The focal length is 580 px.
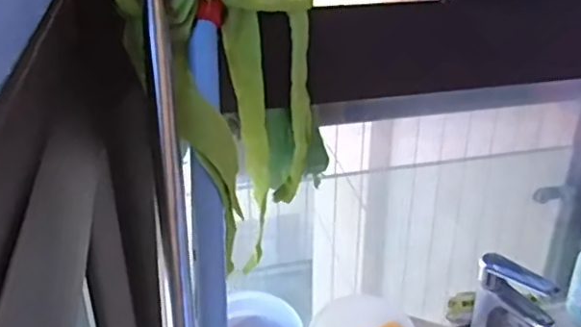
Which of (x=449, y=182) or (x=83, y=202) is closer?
(x=83, y=202)

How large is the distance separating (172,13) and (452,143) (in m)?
0.605

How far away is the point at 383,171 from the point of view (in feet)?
3.203

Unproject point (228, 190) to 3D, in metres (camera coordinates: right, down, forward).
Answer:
(-0.055, 0.024, 0.528)

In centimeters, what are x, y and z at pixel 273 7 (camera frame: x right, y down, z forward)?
(-1.6, -15.5, 57.0)

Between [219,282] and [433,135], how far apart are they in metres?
0.566

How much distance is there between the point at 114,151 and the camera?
24.37 inches

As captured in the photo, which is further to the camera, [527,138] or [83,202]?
[527,138]

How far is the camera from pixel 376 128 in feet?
3.122

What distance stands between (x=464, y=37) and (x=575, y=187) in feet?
1.175

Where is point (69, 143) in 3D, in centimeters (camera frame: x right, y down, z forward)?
(-21.3, -2.0, 57.6)

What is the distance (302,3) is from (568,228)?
69.0cm

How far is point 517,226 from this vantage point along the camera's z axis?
3.621 ft

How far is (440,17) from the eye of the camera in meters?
0.824

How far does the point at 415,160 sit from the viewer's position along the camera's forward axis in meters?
0.989

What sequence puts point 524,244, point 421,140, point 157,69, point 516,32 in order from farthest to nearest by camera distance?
1. point 524,244
2. point 421,140
3. point 516,32
4. point 157,69

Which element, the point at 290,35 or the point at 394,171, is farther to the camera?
the point at 394,171

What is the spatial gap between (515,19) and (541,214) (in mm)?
478

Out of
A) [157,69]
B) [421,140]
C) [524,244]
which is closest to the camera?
[157,69]

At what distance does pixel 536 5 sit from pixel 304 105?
0.344 m

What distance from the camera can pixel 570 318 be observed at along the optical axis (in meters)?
0.949

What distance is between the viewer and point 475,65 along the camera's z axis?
86.1cm

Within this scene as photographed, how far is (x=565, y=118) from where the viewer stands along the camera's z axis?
1000 millimetres
